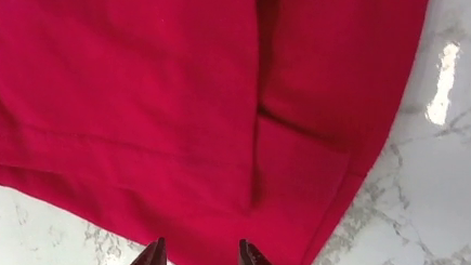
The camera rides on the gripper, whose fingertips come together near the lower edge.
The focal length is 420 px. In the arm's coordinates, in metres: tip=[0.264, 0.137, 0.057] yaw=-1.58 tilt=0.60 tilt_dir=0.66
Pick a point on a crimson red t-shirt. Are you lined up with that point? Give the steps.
Crimson red t-shirt: pixel (195, 90)
Going straight down, the gripper lands at: (235, 210)
Offset right in the picture ≈ -0.016 m
Offset up in the picture ≈ 0.050 m
Picture right, in the arm's axes = (cos(yaw), sin(yaw)) = (cos(-1.58), sin(-1.58)) = (-0.009, -1.000)
Picture up, in the arm's axes = (-sin(yaw), cos(yaw)) = (1.000, -0.009)
Move = offset right * picture right + offset up * picture up = -0.016 * (-0.009, -1.000) + 0.050 * (1.000, -0.009) = (0.050, 0.016) m
Target = tip + move = (0.264, 0.137) + (0.050, 0.016) = (0.314, 0.153) m
Distance to move = sqrt(0.050^2 + 0.016^2) = 0.052 m
Lined up (within 0.02 m)? 0.052 >= 0.02, so no
